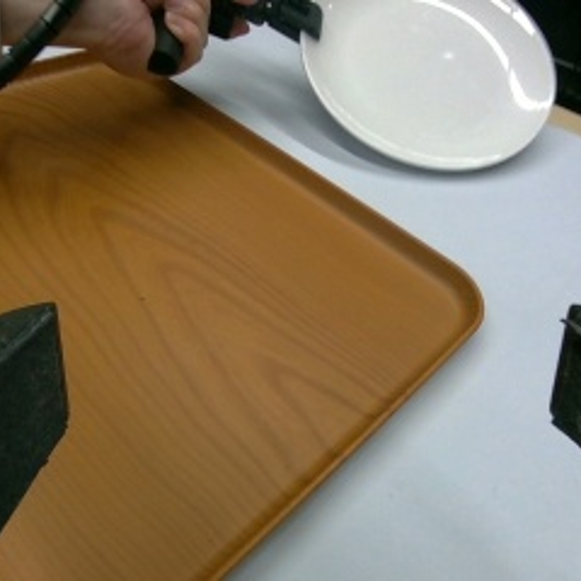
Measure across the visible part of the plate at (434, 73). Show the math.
Physical span ≈ 19.3 cm
Edge pixels: (311, 85), (555, 85)
Span in the image = 555 - 311 = 244 px
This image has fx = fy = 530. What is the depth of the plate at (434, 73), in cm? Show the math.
Distance from the camera = focal length * physical span / span in the image = 530 * 19.3 / 244 = 41.9 cm
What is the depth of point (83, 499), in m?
0.198
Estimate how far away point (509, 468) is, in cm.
22.5
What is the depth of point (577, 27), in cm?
179.5
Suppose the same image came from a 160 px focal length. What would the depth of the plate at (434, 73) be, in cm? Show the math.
Distance from the camera = focal length * physical span / span in the image = 160 * 19.3 / 244 = 12.7 cm
